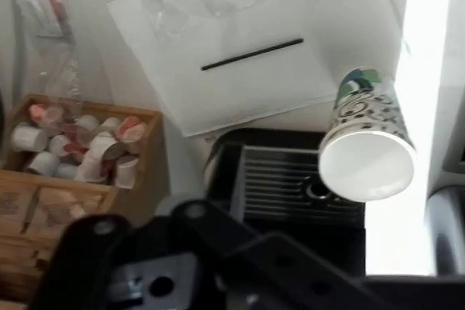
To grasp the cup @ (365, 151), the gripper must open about 6.9 cm.
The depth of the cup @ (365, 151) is 43.2 cm.
